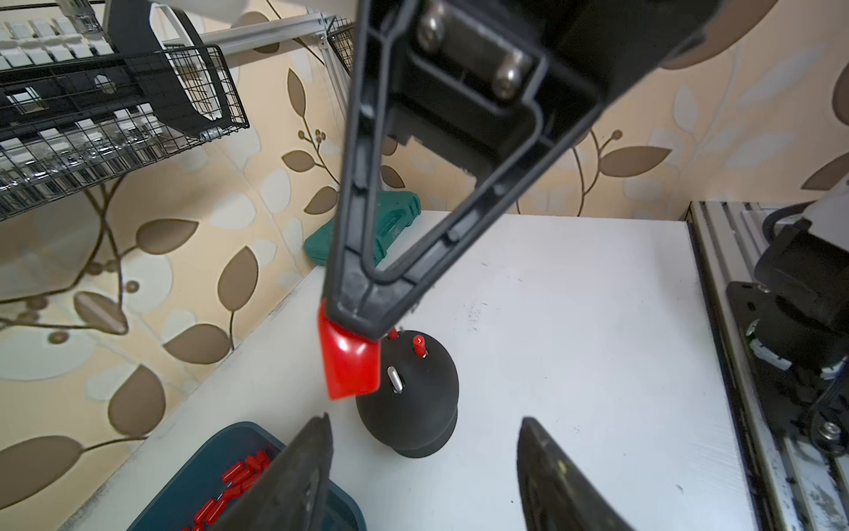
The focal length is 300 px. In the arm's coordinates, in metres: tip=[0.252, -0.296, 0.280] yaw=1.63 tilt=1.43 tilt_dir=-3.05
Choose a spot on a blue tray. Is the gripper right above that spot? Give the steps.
Blue tray: at (196, 483)
Spot straight below the gripper: below the image
Gap right in the image ≈ -0.319 m
Gap up in the image ≈ 0.092 m
Image right, in the arm's axes = (cos(yaw), sin(yaw)) = (cos(1.63), sin(1.63)) = (-0.059, 0.998)
Image up, in the arm's axes = (-sin(yaw), cos(yaw)) = (-0.998, -0.059)
Move = gap right * image right + gap up * image up = -0.319 * (-0.059, 0.998) + 0.092 * (-0.998, -0.059) = (-0.073, -0.324) m
Target = tip + move = (0.252, -0.296) + (-0.073, -0.324) = (0.179, -0.620) m
Distance to move = sqrt((-0.073)^2 + (-0.324)^2) = 0.332 m
Lined up (within 0.02 m)? 0.332 >= 0.02, so no
